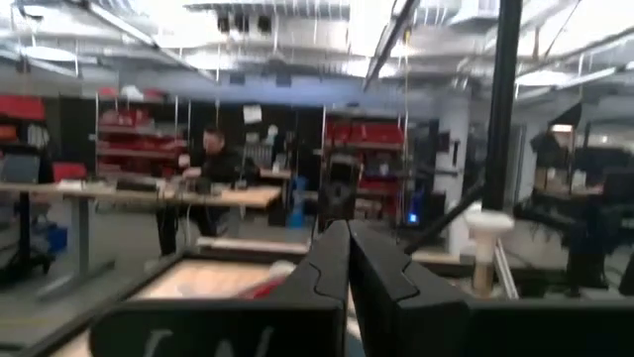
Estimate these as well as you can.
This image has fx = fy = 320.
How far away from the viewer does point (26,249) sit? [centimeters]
Around 252.7 cm.
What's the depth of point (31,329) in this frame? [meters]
Around 1.878 m.
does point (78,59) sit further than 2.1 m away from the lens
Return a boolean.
True
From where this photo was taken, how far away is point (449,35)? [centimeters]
Around 424.0 cm.
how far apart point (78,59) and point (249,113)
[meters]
Around 2.688 m.
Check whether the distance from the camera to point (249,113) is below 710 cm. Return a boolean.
True
